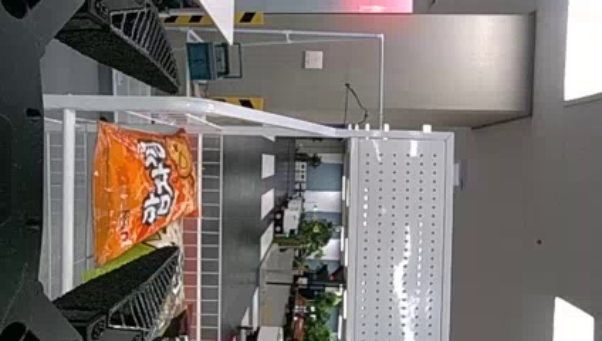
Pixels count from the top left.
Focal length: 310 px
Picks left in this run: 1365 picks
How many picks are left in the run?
There are 1365 picks left.
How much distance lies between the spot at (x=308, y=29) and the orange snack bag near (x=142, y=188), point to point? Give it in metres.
2.07 meters.
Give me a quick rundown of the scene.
The view is rotated sideways and shows a white wire rack holding snack bags, with black textured gripper fingers at the edge. Behind it are a white perforated panel, some green plants and an indoor space with a dark floor. Yellow and black striped tape is also visible.
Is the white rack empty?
No, there are snack bags in it.
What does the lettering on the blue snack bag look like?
The bag is orange, with white and dark Korean lettering.
